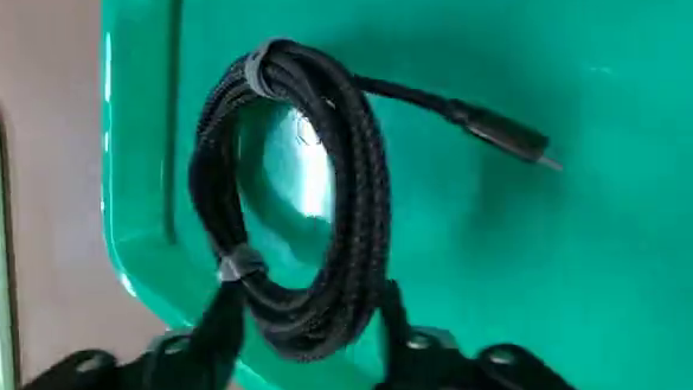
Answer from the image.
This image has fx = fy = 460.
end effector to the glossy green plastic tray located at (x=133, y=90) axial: 119 mm
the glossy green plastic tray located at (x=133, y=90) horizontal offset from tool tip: 110 mm left
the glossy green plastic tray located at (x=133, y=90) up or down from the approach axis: up
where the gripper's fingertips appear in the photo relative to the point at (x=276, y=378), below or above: above
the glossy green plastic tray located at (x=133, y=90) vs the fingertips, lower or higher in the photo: higher
